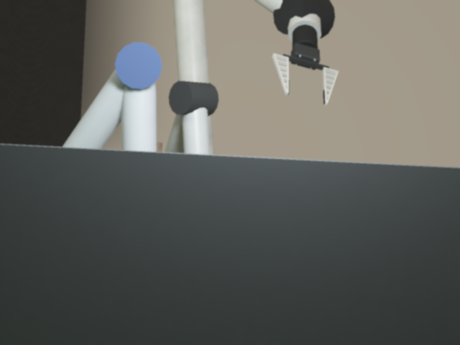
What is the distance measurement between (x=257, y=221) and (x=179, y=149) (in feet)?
2.775

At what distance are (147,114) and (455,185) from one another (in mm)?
692

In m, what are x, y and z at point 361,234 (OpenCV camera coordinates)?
(0.165, 0.078, 1.156)

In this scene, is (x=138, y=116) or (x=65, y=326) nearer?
(x=65, y=326)

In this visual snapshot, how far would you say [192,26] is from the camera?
2.177 m

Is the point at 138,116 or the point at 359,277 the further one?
the point at 138,116

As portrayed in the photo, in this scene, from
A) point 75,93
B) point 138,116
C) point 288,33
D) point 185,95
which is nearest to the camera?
point 138,116

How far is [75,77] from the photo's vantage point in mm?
6936

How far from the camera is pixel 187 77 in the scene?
7.120 ft

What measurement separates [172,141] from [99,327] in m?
0.879

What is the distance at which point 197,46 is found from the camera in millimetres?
2177

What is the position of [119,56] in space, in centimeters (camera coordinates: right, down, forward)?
(-19.9, -20.9, 166.0)

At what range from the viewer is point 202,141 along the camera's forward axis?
1847 mm

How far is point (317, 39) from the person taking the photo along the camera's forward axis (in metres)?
2.054

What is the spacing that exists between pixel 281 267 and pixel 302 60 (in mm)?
940

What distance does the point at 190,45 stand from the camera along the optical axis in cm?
217.4

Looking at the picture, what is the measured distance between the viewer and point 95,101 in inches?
67.84

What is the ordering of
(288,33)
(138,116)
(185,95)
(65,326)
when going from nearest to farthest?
(65,326) → (138,116) → (185,95) → (288,33)

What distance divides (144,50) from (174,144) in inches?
13.21

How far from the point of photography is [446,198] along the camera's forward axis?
1.170m

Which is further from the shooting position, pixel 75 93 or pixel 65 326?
pixel 75 93

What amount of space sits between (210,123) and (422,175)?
1066 millimetres

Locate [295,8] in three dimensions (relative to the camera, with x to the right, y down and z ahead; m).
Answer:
(0.148, -0.371, 2.078)
